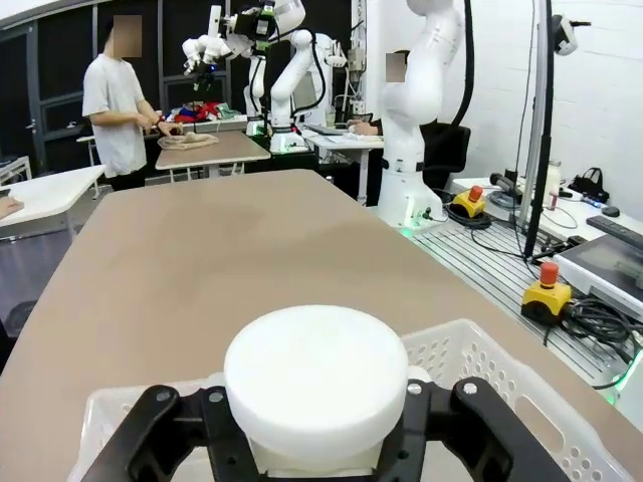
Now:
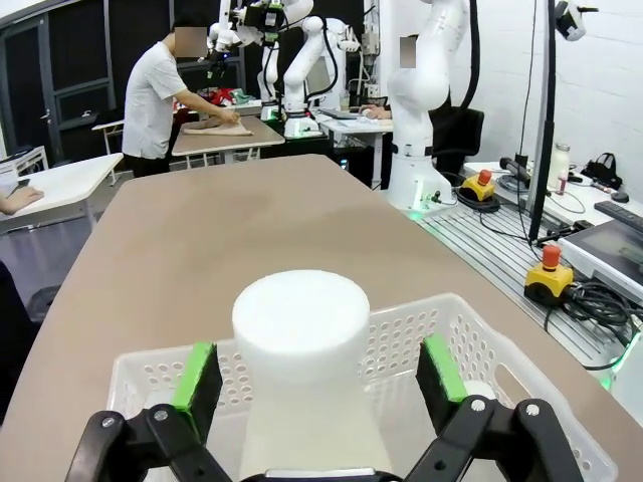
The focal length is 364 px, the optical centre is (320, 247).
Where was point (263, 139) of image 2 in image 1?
[248, 154]
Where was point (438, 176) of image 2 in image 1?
[429, 192]
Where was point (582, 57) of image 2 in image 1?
[572, 73]
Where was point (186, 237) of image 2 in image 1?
[169, 254]
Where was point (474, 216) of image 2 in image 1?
[466, 233]
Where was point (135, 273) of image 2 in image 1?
[114, 292]
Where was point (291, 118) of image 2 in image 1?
[277, 134]
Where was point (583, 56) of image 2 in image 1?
[573, 72]
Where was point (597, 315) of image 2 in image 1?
[596, 332]
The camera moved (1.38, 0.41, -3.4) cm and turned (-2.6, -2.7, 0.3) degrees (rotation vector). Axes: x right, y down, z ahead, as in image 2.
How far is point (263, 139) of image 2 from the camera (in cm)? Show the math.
Match in image 1: (248, 154)
Lens distortion: small
Without the rotation = (248, 154) rotated by (2.6, 2.7, -0.3) degrees = (264, 137)
Disparity in y = 137 - 139 = -2 px, too small to triangulate
Depth ~ 189.0 cm
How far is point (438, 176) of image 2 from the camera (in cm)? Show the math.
Match in image 1: (429, 192)
Lens distortion: too large to triangulate
Depth ~ 98.9 cm
